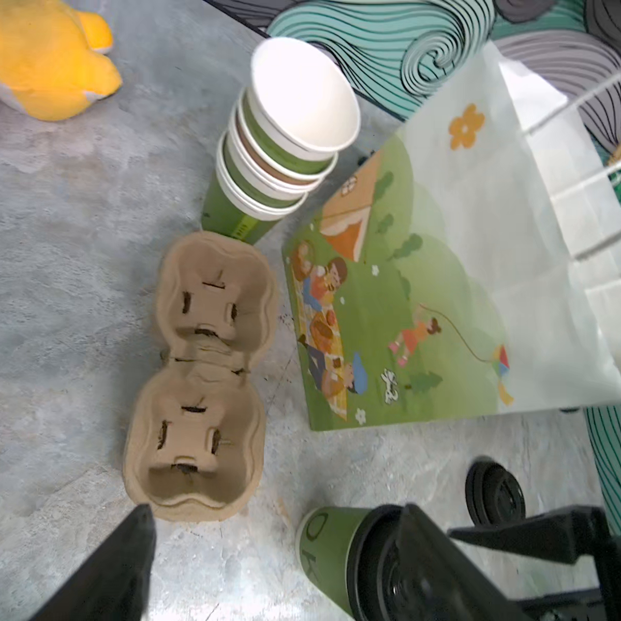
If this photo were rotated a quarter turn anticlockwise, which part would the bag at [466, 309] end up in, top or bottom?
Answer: top
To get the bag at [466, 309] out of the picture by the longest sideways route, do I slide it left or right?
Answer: left
